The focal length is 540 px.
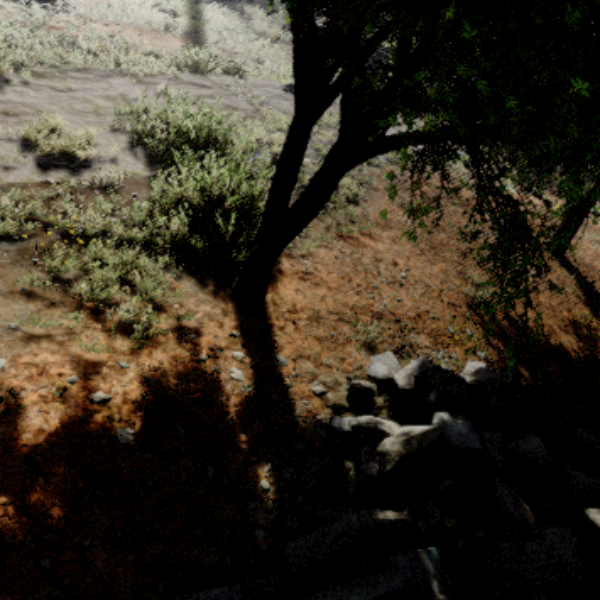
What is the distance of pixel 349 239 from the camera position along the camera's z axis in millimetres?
7805

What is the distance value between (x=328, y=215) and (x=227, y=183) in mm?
2218

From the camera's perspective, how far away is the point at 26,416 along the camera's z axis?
4103 mm

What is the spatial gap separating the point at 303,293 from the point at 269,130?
15.9ft

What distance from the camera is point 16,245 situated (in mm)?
5490

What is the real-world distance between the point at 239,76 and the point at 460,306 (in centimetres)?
806

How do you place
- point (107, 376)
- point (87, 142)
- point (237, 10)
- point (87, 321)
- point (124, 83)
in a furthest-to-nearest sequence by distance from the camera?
1. point (237, 10)
2. point (124, 83)
3. point (87, 142)
4. point (87, 321)
5. point (107, 376)

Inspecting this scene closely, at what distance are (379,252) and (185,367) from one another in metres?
3.79

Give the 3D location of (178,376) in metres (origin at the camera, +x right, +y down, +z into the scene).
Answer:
(-1.00, 0.62, 4.79)

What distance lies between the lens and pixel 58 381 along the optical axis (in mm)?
4433

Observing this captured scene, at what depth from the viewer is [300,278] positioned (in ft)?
21.6

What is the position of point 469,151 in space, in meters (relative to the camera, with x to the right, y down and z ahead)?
(0.94, -0.82, 2.84)

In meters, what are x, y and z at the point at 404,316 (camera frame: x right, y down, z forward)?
(1.31, 0.19, 6.58)

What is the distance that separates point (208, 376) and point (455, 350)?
119 inches

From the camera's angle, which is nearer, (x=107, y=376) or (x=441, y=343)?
(x=107, y=376)

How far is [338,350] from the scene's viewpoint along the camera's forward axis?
570 centimetres

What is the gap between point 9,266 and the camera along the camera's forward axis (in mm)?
5246

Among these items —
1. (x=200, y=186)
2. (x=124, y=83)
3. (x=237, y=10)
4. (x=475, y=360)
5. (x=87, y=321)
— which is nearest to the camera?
(x=87, y=321)

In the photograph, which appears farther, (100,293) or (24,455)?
(100,293)

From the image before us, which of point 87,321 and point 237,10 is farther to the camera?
point 237,10

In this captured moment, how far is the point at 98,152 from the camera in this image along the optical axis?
7180 mm

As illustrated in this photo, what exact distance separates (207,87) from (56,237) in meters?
6.30

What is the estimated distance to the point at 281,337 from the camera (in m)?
5.63
